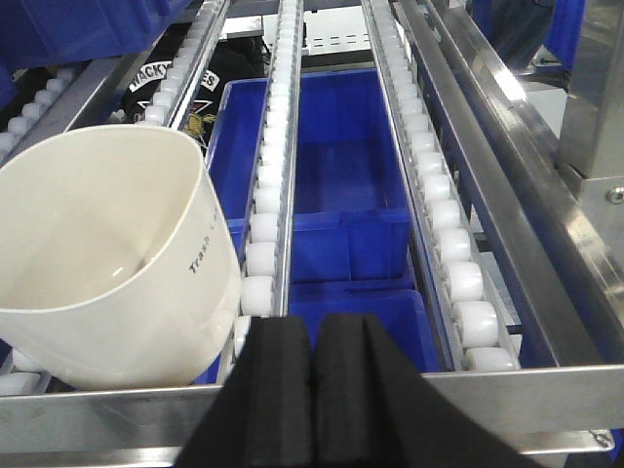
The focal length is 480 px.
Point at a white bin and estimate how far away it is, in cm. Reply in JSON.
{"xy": [116, 253], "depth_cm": 35.3}
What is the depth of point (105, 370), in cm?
25.3
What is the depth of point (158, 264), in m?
0.234
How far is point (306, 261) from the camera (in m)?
0.762
